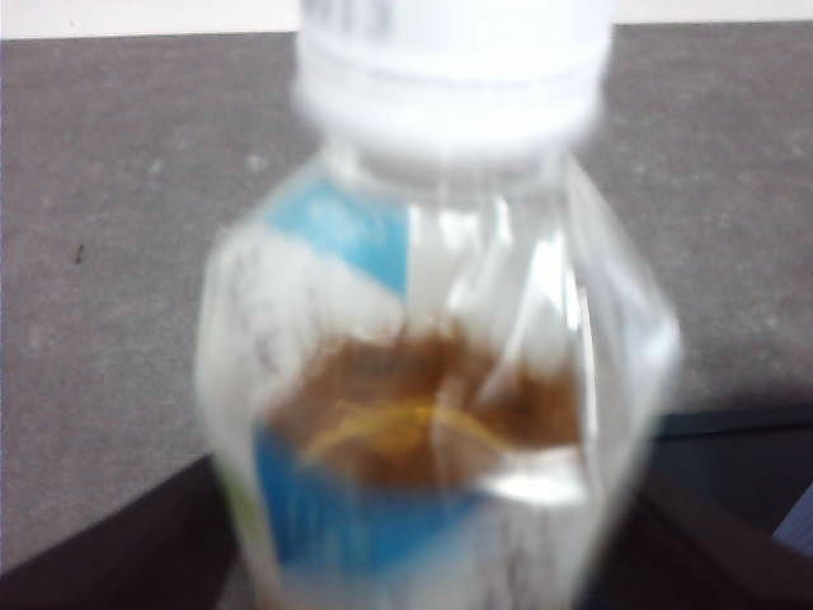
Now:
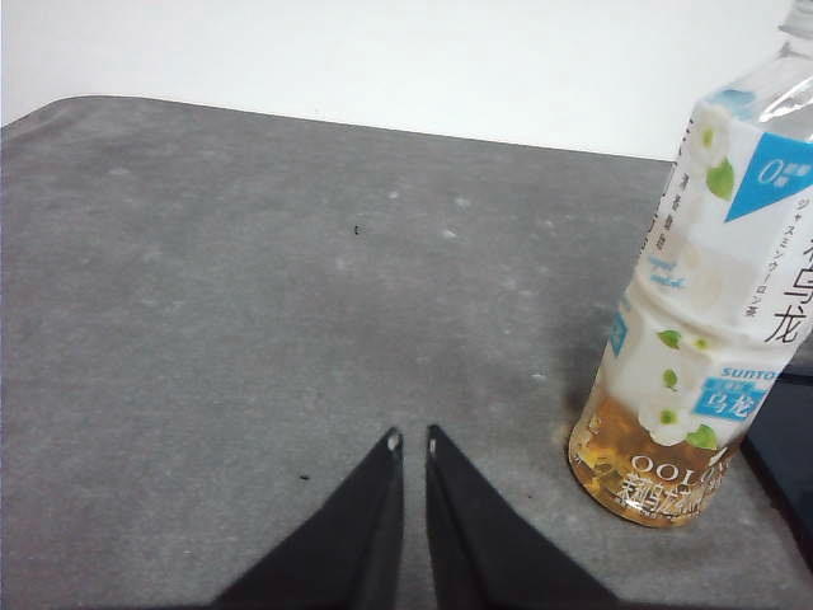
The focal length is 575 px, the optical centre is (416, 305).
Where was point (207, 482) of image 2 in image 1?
out of view
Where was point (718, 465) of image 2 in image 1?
out of view
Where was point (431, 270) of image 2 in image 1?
[178, 316]
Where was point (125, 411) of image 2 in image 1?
out of view
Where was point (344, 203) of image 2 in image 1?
[75, 201]
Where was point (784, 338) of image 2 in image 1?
out of view
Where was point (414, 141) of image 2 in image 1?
[213, 52]
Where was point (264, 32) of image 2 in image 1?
out of view
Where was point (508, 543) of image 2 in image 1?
on the gripper
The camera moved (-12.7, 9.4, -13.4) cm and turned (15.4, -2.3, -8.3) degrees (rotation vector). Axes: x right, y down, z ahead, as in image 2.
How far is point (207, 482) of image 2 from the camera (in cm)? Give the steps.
In image 1: out of view, so can't triangulate
Estimated depth ≈ 25.0 cm
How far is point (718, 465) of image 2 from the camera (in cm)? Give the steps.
In image 1: out of view, so can't triangulate
Estimated depth ≈ 23.6 cm
